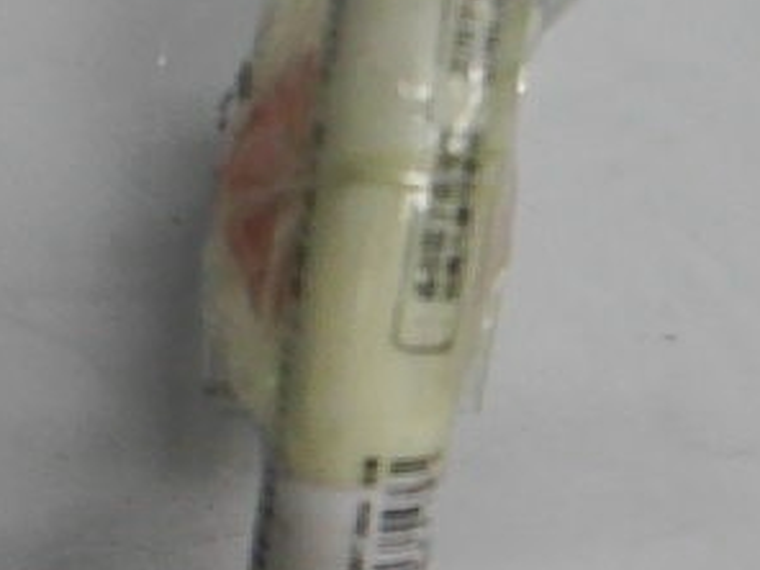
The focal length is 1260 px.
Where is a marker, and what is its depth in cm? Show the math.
Position in the image: (399, 252)
Edges: (283, 352), (464, 377)
Size in pixels = sqrt((464 - 283)**2 + (377 - 352)**2) = 183 px
True size ~ 1.5 cm
Depth = focal length * true size / size in pixels = 1260 * 1.5 / 183 = 10.3 cm
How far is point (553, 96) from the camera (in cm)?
15.2
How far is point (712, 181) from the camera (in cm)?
15.9
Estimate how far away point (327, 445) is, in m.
0.102
